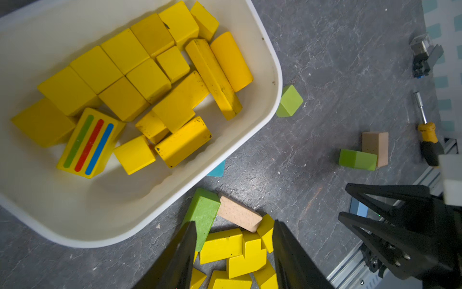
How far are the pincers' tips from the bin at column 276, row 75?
approx. 146 millimetres
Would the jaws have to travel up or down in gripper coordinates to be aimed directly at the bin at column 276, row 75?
up
